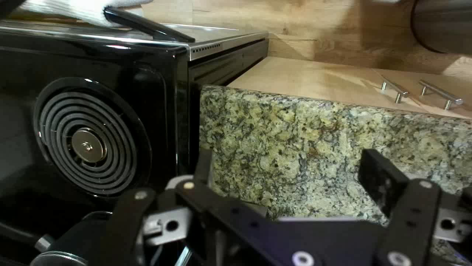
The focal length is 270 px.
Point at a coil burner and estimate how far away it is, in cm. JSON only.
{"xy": [89, 144], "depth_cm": 44.6}
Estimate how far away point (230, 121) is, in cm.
44.7
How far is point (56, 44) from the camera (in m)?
0.401
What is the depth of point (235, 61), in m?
0.672
